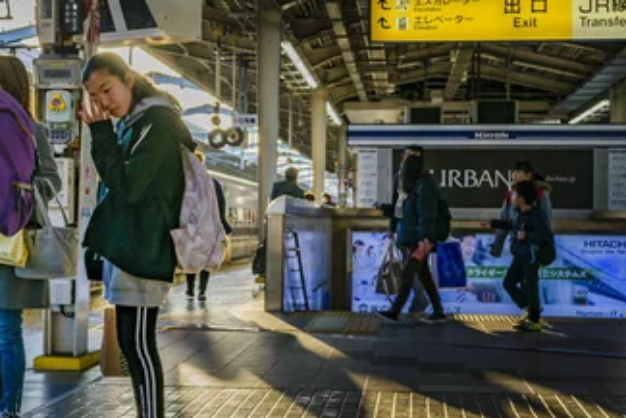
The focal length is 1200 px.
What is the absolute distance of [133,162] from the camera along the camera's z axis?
5085 millimetres

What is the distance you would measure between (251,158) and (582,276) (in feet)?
161

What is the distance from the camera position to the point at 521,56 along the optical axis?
105ft

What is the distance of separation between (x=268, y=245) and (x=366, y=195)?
17.4ft

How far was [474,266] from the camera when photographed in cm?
1485

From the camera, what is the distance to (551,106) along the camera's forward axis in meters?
38.1

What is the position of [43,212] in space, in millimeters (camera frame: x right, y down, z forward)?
(-1309, 18, 5757)

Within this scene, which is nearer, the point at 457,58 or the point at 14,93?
the point at 14,93

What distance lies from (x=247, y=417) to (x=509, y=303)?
881 cm

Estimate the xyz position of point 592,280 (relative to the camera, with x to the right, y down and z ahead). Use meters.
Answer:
(3.33, 0.86, 14.70)

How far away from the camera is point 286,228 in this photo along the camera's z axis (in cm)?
1306

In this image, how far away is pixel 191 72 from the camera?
105 feet

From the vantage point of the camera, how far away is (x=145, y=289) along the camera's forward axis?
5.17m

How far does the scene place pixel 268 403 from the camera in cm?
691

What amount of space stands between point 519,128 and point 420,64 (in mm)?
19012

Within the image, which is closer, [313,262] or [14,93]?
[14,93]

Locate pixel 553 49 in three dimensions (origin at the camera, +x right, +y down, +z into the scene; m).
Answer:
(5.96, -3.97, 30.44)

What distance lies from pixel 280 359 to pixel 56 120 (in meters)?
2.48

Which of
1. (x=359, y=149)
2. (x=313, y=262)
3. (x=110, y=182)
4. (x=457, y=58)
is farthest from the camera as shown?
(x=457, y=58)

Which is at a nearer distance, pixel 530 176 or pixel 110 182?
pixel 110 182

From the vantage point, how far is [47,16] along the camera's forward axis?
7873 millimetres

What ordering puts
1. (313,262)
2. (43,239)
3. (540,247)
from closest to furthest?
(43,239), (540,247), (313,262)

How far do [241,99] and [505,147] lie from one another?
49.2 feet
